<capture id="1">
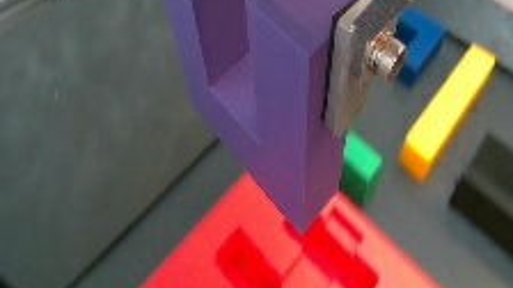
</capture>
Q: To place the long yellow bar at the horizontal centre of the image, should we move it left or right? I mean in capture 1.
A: Left.
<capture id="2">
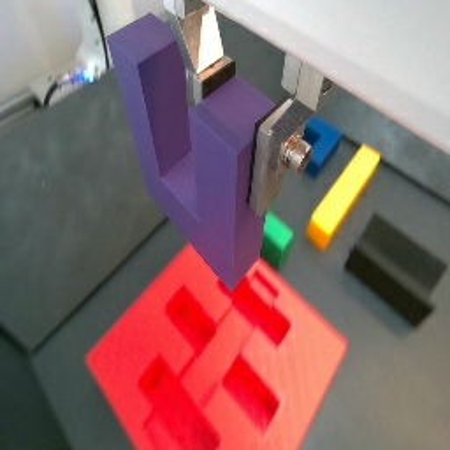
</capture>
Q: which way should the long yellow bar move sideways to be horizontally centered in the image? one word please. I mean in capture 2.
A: Left.
